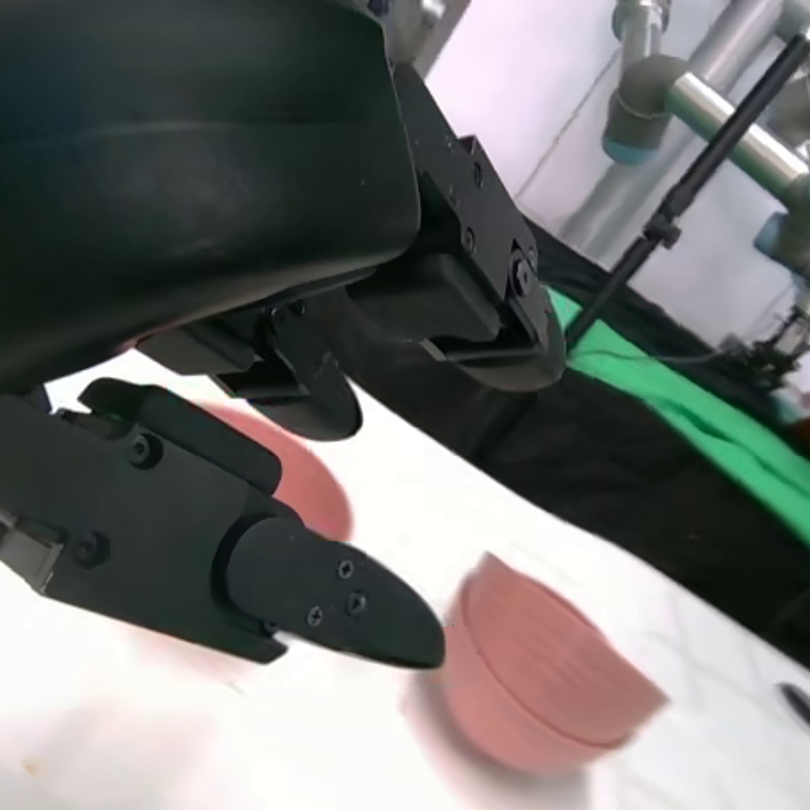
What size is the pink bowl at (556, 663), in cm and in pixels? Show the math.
True size ~ 10.7 cm
Opposite edges: (470, 580), (630, 735)
Apparent size = sqrt((630 - 470)**2 + (735 - 580)**2) = 223 px
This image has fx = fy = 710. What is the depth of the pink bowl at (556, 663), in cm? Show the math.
Distance from the camera = focal length * true size / apparent size = 710 * 10.7 / 223 = 34.1 cm
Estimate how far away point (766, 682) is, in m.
0.64
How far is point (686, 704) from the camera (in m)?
0.53
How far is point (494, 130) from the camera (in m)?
1.94
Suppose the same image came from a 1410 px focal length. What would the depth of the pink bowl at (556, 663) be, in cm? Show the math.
Distance from the camera = focal length * true size / apparent size = 1410 * 10.7 / 223 = 67.7 cm
